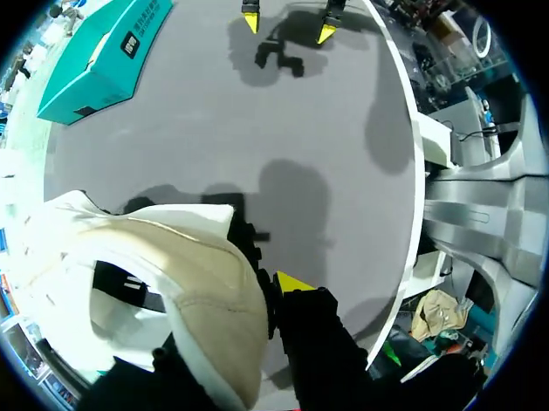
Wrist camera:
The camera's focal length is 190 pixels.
Prompt: Estimate the distance between the camera and the spot at pixel column 350, row 163. I need it in cm. A rough figure will do.
Response: Roughly 30 centimetres

Prompt: distance from camera to the spot at pixel column 257, row 168? I need it in cm. A rough figure will do.
Response: Roughly 29 centimetres

Prompt: What is the true 3D distance from the spot at pixel column 381, row 140 to the spot at pixel column 409, row 250? I need it in cm. A rough figure will do.
Response: Roughly 26 centimetres

Prompt: depth from camera for the spot at pixel column 335, row 140
I need it in cm. A rough figure will do.
Response: Roughly 30 centimetres

Prompt: Measure the straight-line distance from the spot at pixel column 400, row 106 to the spot at pixel column 350, row 163. I need it in cm. A rough figure will do.
Response: Roughly 22 centimetres

